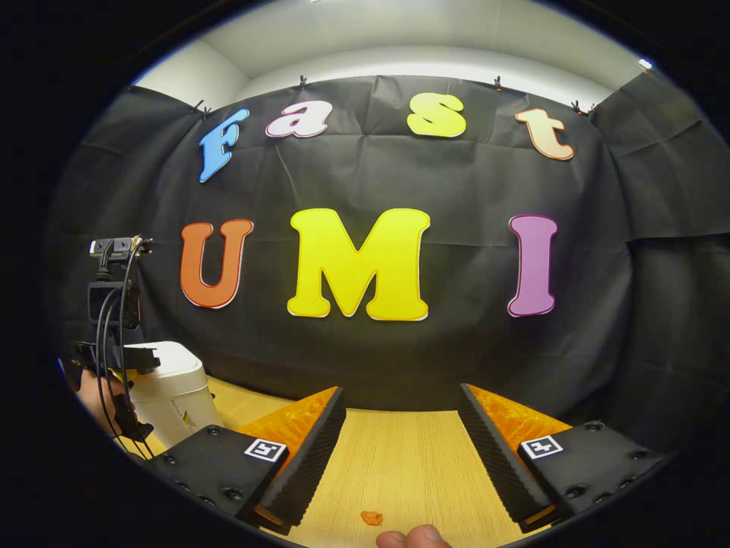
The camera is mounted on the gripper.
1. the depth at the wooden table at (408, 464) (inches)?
14.7 inches.
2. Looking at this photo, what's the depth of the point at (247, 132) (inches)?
27.3 inches.
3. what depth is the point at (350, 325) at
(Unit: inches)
23.7 inches.
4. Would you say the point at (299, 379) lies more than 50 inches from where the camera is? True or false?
False.
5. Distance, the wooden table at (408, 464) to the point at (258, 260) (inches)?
27.6 inches.
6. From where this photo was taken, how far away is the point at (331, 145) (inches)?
26.0 inches.
